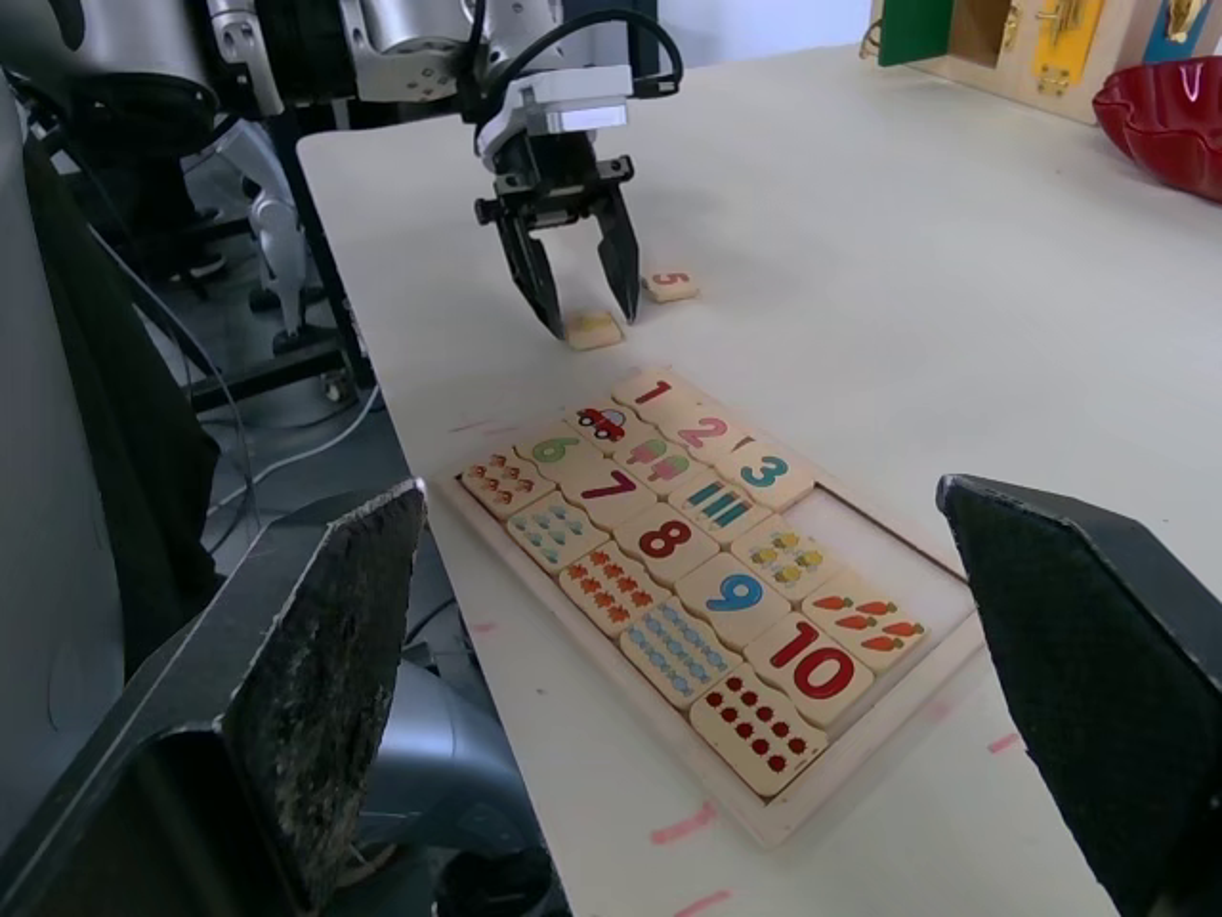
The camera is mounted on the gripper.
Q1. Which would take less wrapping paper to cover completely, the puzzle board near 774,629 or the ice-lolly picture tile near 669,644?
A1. The ice-lolly picture tile

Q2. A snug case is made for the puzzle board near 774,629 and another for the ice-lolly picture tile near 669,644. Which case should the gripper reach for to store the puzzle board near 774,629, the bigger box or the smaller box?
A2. The bigger box

